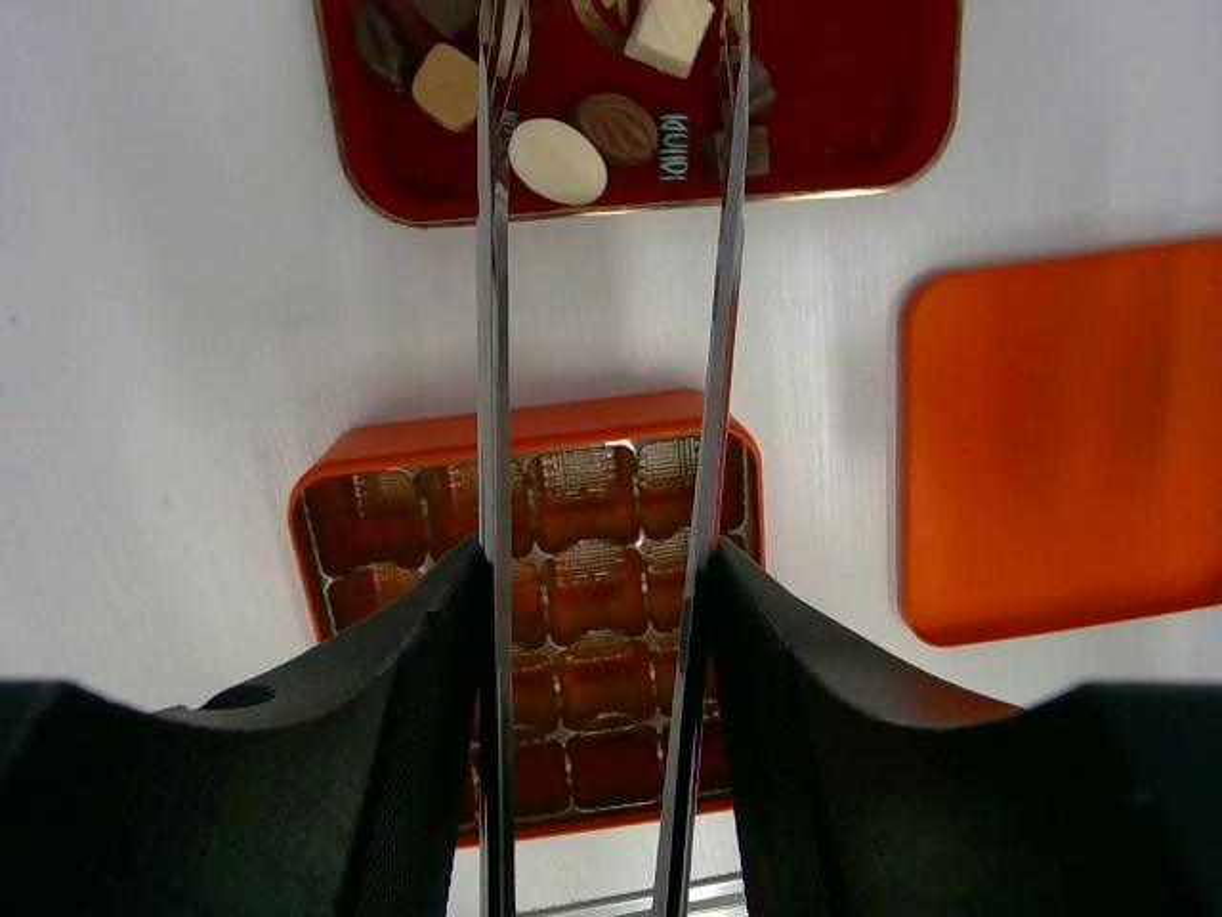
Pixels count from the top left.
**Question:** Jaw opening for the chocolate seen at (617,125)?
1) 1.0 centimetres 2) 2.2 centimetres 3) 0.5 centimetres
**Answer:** 2

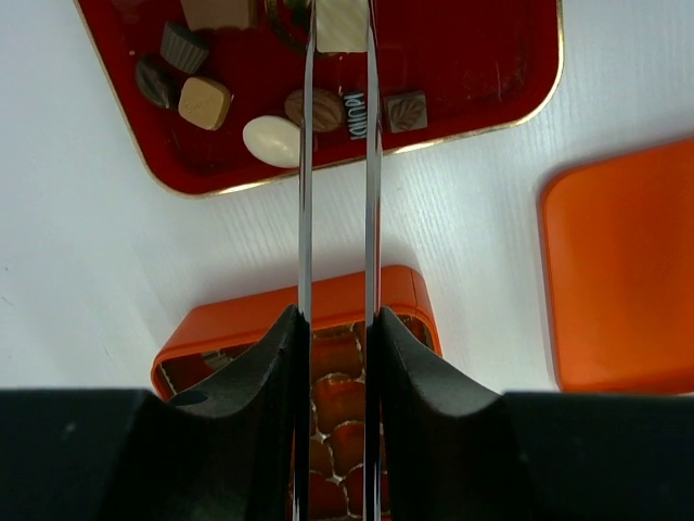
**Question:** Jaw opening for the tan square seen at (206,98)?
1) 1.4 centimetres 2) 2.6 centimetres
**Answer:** 2

